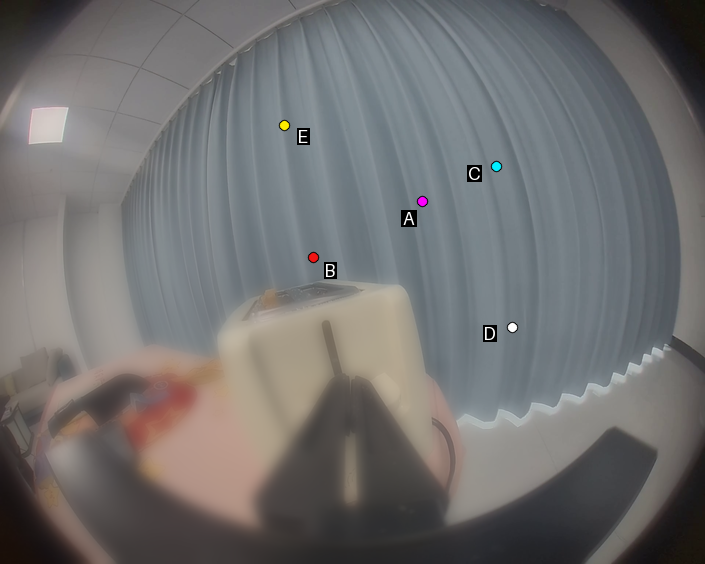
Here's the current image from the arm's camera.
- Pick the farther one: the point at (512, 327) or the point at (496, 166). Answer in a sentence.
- The point at (512, 327) is further.
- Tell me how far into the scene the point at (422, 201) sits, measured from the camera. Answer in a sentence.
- The camera is 70.3 centimetres from the point at (422, 201).
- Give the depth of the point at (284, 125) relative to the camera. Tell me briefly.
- Around 76.0 centimetres.
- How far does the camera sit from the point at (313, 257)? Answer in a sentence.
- That's 83.3 centimetres.
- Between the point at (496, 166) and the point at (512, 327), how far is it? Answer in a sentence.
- That's roughly 67.4 centimetres.
